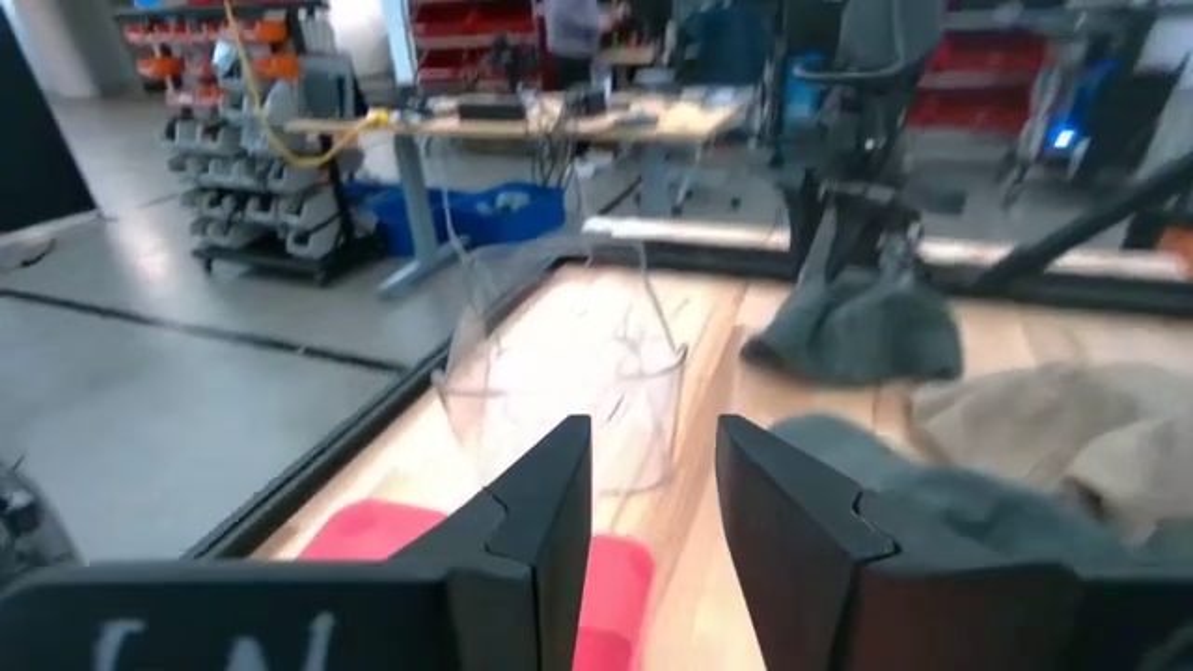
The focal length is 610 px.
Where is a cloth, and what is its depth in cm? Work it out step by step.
Pixel: (863, 328)
Endpoints: (767, 329), (957, 329)
Size in the image = 957 - 767 = 190 px
Physical size ≈ 16.0 cm
Depth = focal length * physical size / size in the image = 610 * 16.0 / 190 = 51.4 cm
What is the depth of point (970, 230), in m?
3.214
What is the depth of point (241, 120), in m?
2.770
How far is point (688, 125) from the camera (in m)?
2.034
